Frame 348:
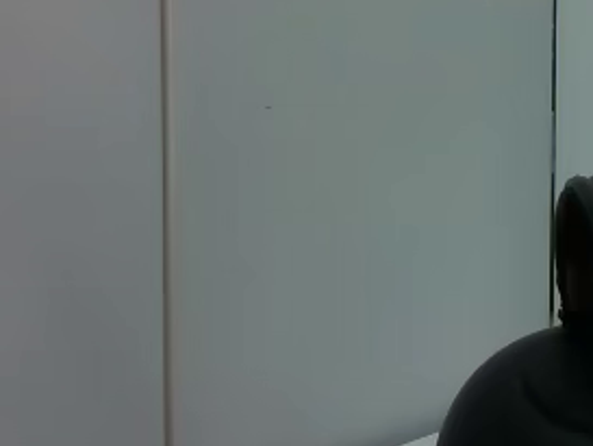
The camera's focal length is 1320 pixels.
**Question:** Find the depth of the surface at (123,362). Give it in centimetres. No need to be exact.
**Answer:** Approx. 64 centimeters

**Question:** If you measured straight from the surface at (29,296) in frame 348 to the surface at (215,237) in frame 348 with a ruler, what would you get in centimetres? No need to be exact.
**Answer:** Approx. 12 centimeters

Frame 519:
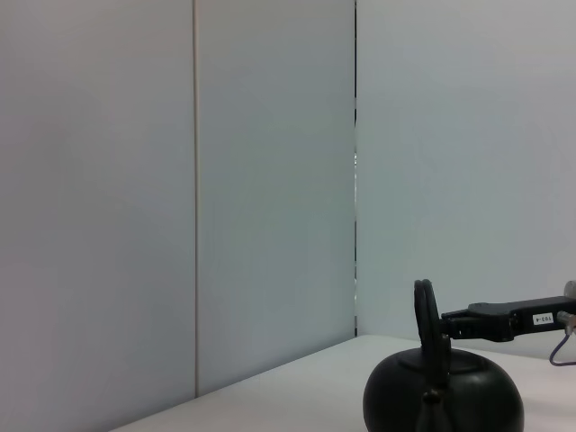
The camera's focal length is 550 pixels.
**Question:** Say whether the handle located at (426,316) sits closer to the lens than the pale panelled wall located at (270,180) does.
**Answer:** Yes

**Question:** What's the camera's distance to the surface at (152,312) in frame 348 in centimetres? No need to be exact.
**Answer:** Approx. 65 centimeters

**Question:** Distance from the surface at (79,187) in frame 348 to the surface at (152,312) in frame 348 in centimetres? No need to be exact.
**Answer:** Approx. 8 centimeters

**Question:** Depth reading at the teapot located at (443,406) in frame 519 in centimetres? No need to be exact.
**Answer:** Approx. 42 centimeters

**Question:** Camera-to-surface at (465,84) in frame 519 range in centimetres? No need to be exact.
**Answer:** Approx. 86 centimeters

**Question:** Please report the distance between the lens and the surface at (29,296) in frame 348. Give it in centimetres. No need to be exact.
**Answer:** Approx. 60 centimeters

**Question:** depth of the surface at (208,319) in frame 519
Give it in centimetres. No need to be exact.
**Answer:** Approx. 67 centimeters

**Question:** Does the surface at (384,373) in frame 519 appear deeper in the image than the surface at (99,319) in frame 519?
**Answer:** No

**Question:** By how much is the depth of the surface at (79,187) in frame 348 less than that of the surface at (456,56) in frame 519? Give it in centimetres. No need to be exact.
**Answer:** 26 centimeters

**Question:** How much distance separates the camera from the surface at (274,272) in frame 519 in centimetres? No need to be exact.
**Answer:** Approx. 78 centimeters

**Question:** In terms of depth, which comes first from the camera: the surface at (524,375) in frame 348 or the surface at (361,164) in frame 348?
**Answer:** The surface at (524,375) in frame 348

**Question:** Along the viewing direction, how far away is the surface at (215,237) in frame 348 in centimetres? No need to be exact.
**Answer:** Approx. 68 centimeters

